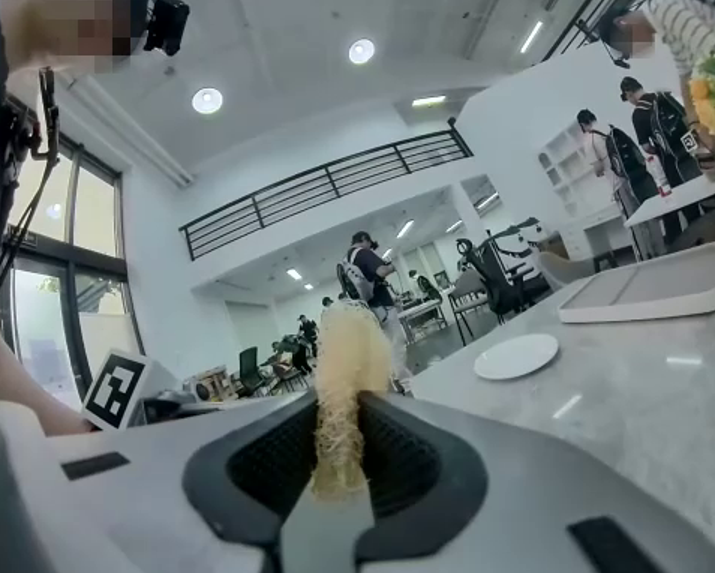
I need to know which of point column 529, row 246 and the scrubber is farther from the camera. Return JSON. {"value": "point column 529, row 246"}
